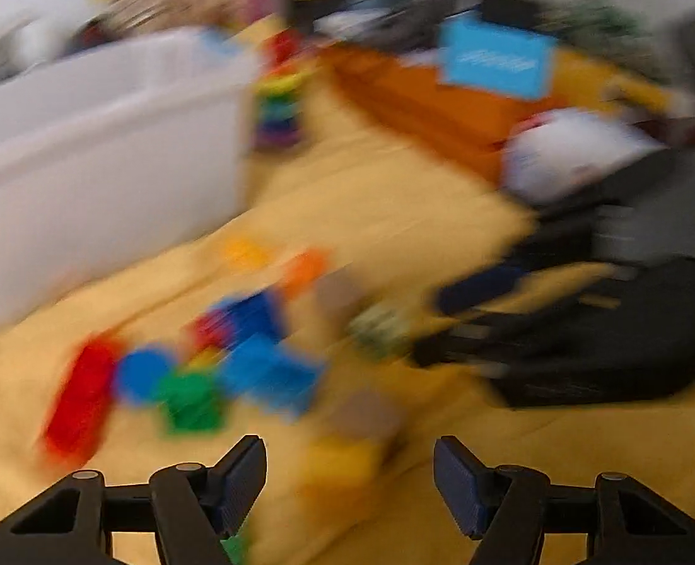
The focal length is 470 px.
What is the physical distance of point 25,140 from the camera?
0.699 ft

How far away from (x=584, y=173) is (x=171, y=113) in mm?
336

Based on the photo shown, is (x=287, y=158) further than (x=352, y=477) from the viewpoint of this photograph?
Yes

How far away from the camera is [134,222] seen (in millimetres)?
309

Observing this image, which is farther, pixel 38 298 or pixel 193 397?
pixel 38 298

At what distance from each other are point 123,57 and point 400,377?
0.364 meters

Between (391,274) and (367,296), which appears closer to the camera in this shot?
(367,296)

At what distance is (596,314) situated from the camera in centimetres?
13.4

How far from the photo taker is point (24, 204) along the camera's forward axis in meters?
0.242

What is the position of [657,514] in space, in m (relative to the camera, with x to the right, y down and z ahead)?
(0.060, 0.042, 0.067)

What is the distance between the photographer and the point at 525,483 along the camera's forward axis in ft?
0.279

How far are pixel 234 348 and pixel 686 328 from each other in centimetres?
21.4

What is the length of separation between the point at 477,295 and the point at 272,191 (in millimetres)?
251

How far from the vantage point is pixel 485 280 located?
0.663 ft

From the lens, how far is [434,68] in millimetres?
440

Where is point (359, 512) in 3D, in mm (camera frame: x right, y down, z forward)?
(5, 100, 188)

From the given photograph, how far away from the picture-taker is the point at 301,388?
0.230 m

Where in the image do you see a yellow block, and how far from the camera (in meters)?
(344, 463), 0.183 meters
